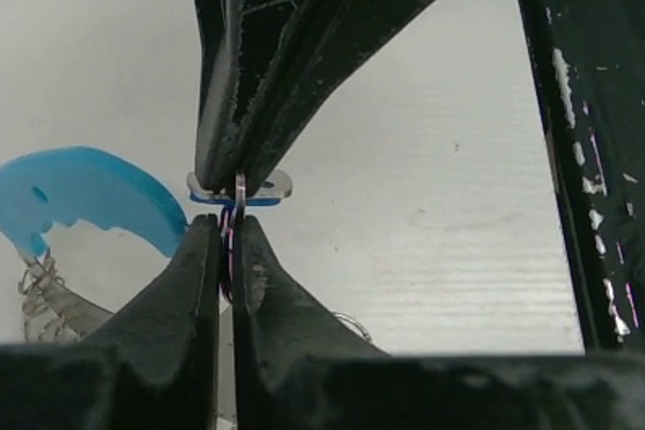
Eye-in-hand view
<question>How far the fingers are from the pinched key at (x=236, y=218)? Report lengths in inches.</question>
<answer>0.5 inches</answer>
